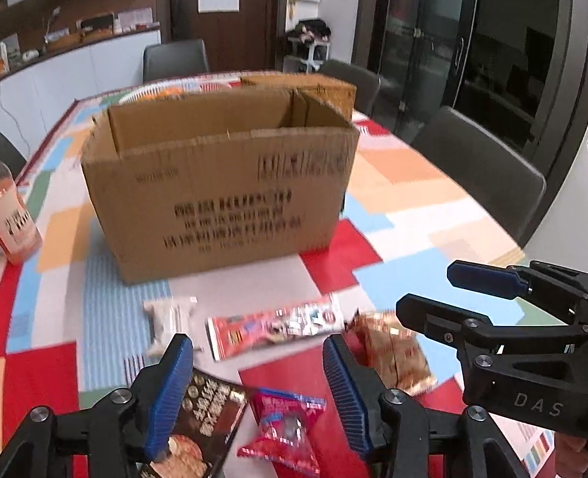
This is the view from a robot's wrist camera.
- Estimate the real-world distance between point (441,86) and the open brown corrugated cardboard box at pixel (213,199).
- 166.0 cm
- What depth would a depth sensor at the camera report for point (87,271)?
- 27.5 cm
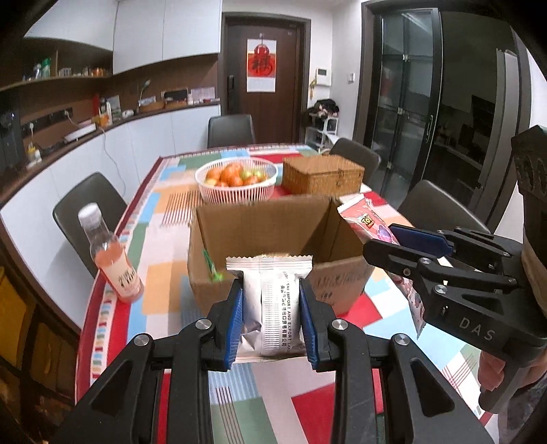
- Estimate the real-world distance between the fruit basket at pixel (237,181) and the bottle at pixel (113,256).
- 37.9 cm
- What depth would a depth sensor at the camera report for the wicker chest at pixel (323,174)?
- 58.7 cm
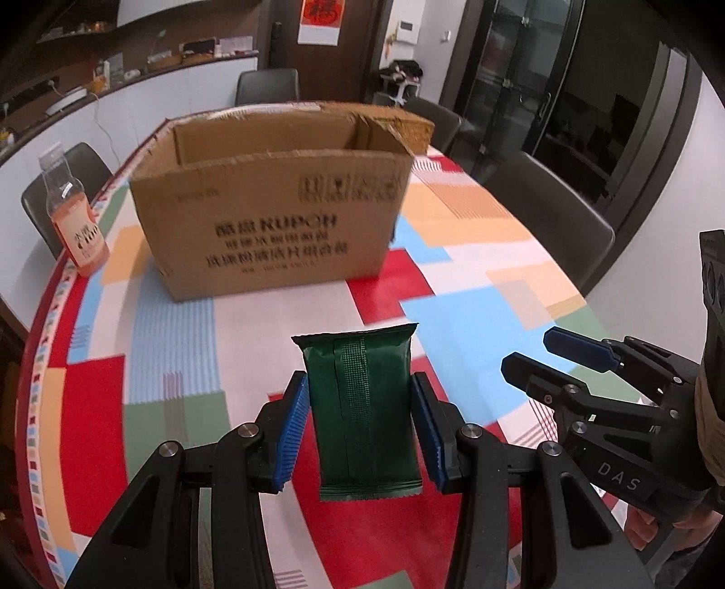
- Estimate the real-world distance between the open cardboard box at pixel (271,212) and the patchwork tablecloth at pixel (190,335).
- 14.3 cm
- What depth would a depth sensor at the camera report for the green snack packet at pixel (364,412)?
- 11.6 cm
